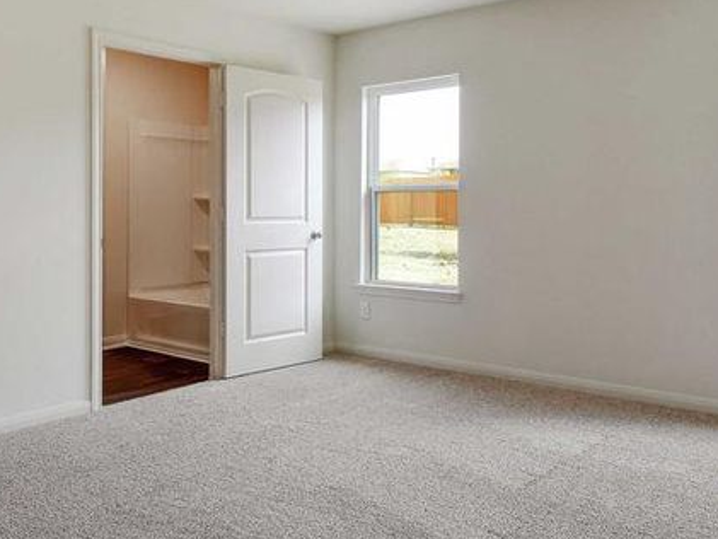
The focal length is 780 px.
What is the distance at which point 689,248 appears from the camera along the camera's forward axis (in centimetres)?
389

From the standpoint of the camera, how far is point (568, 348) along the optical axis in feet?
14.7

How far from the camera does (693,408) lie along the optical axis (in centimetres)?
393

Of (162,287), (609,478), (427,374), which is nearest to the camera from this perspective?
(609,478)

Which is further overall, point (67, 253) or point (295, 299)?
point (295, 299)

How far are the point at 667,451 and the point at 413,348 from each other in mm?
2221

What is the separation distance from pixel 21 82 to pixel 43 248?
0.83 m

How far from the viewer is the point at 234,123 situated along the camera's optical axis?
16.2 feet

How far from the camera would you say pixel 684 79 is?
3.83m

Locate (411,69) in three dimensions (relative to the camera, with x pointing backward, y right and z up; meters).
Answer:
(-5.16, 0.36, 1.36)

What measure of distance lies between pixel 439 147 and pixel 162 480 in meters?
2.79

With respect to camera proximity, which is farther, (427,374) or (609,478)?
(427,374)

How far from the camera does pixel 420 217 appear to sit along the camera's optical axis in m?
5.31

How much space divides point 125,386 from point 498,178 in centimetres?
262

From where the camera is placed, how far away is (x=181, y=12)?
466 cm

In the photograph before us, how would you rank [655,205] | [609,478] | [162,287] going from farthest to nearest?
[162,287]
[655,205]
[609,478]

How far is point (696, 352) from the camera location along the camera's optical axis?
12.8 ft

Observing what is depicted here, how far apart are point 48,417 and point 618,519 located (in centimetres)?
285

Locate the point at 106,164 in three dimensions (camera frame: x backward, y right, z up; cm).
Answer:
(-631, -194, 84)

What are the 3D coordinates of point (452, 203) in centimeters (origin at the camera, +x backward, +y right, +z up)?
(-511, 63, 44)

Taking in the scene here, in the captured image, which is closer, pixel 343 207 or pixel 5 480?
pixel 5 480

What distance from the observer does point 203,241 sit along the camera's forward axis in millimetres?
6773

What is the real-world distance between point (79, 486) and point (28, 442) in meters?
0.74
